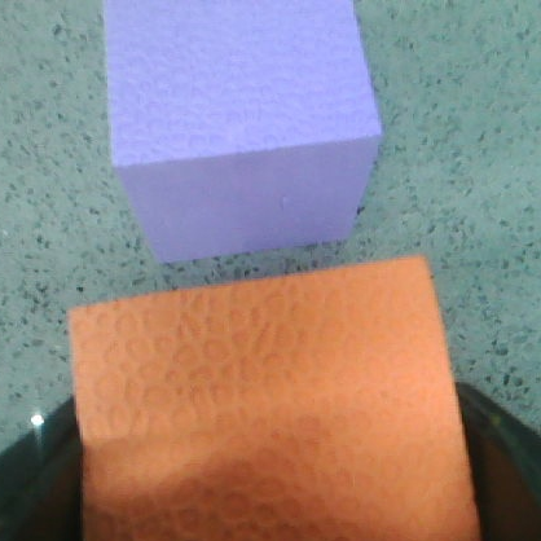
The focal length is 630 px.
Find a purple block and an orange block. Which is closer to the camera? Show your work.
Purple block: at (245, 119), depth ~ 14.1 cm
Orange block: at (277, 475), depth ~ 9.3 cm
Depths: 9.3 < 14.1
Closer: orange block
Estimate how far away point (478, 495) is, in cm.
9.5
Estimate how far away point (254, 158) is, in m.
0.141
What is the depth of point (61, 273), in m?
0.191
